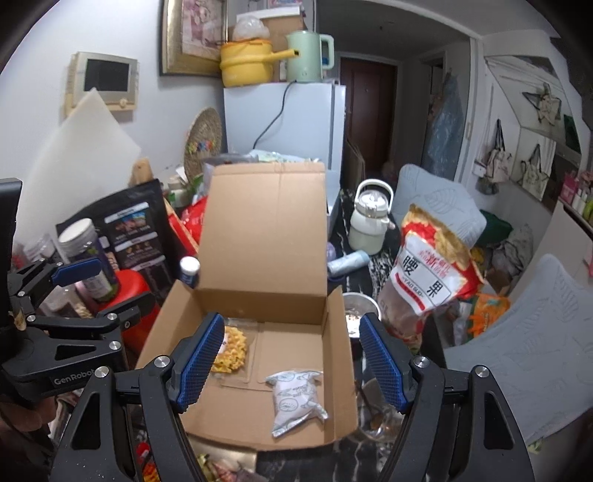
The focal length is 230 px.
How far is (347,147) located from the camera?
112.9cm

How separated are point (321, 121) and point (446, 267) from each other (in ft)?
2.56

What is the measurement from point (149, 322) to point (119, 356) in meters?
0.27

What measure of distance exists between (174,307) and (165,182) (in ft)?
1.61

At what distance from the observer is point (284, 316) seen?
1.342ft

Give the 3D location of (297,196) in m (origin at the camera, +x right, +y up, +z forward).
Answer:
(0.011, 0.103, 0.409)

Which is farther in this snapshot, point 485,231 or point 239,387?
point 485,231

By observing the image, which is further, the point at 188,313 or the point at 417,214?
the point at 188,313

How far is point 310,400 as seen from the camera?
0.867 feet

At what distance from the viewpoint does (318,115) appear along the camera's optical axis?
0.80 m

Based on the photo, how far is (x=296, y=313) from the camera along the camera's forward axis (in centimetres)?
40.1

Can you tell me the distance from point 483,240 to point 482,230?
1.71 meters

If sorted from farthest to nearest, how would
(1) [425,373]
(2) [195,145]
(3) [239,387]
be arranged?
(2) [195,145]
(3) [239,387]
(1) [425,373]

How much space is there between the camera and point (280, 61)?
2.591 feet

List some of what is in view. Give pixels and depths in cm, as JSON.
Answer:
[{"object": "black pouch", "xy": [129, 230], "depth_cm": 31.9}, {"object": "white packet", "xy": [294, 400], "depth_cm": 26.5}, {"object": "cashew bag", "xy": [426, 281], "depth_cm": 29.8}]

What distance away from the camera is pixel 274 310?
1.311 feet

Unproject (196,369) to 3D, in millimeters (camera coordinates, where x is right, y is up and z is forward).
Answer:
(-39, -48, 79)

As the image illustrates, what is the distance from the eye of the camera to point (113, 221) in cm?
29.7
